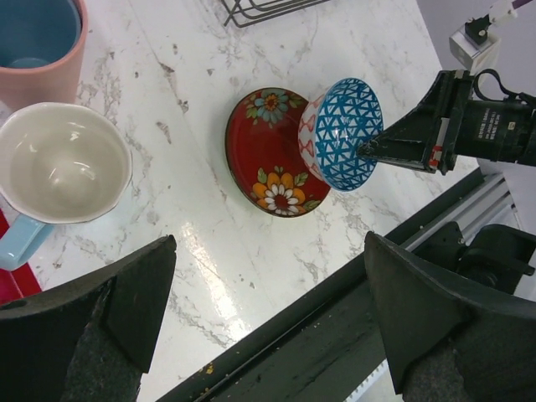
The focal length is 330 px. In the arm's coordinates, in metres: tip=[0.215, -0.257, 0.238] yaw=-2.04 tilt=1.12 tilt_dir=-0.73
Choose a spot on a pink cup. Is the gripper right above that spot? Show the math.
Pink cup: at (51, 83)
Going straight down, the gripper lands at: (172, 254)
Gap right in the image ≈ -0.108 m
Gap up in the image ≈ 0.115 m
Image right, in the arm's axes = (cos(yaw), sin(yaw)) = (cos(-2.04), sin(-2.04)) = (-0.452, -0.892)
Image up, in the arm's axes = (-sin(yaw), cos(yaw)) = (0.892, -0.452)
Move = gap right * image right + gap up * image up = -0.108 * (-0.452, -0.892) + 0.115 * (0.892, -0.452) = (0.151, 0.044) m
Target = tip + move = (0.215, -0.257) + (0.151, 0.044) = (0.366, -0.213) m
Length of the move = sqrt(0.151^2 + 0.044^2) = 0.157 m
Lined up (within 0.02 m)? 0.157 >= 0.02, so no
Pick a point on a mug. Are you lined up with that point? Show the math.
Mug: at (65, 159)
Going straight down, the gripper lands at: (172, 254)
Gap right in the image ≈ -0.104 m
Gap up in the image ≈ 0.088 m
Image right, in the arm's axes = (cos(yaw), sin(yaw)) = (cos(-2.04), sin(-2.04)) = (-0.452, -0.892)
Image up, in the arm's axes = (-sin(yaw), cos(yaw)) = (0.892, -0.452)
Move = gap right * image right + gap up * image up = -0.104 * (-0.452, -0.892) + 0.088 * (0.892, -0.452) = (0.126, 0.053) m
Target = tip + move = (0.215, -0.257) + (0.126, 0.053) = (0.341, -0.204) m
Length of the move = sqrt(0.126^2 + 0.053^2) = 0.137 m
Lined up (within 0.02 m)? 0.137 >= 0.02, so no
